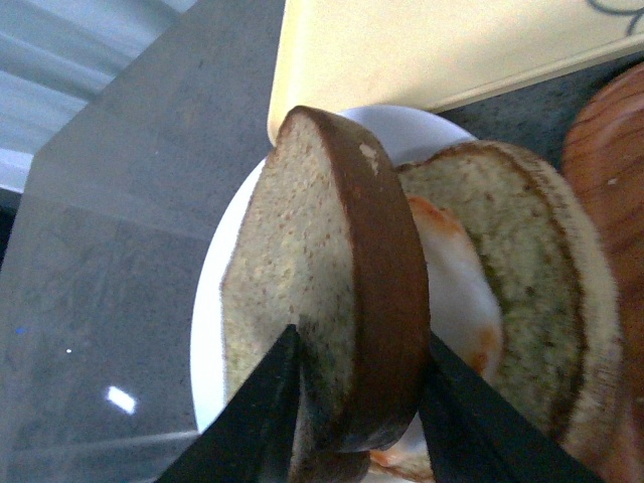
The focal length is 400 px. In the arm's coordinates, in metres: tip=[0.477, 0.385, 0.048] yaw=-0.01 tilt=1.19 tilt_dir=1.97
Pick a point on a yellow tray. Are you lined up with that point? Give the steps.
Yellow tray: pixel (435, 55)
Going straight down, the gripper lands at: (353, 335)
Gap right in the picture ≈ 0.010 m
Gap up in the picture ≈ 0.156 m
Picture right, in the arm's axes = (cos(yaw), sin(yaw)) = (cos(-0.01), sin(-0.01)) = (1.000, -0.010)
Picture up, in the arm's axes = (-sin(yaw), cos(yaw)) = (0.010, 1.000)
Move = gap right × picture right + gap up × picture up = 0.010 × (1.000, -0.010) + 0.156 × (0.010, 1.000) = (0.012, 0.156) m
Target = tip + move = (0.477, 0.385) + (0.012, 0.156) = (0.489, 0.541) m
Length of the move = √(0.012² + 0.156²) = 0.156 m
Lined up (within 0.02 m)? 0.156 ≥ 0.02, so no
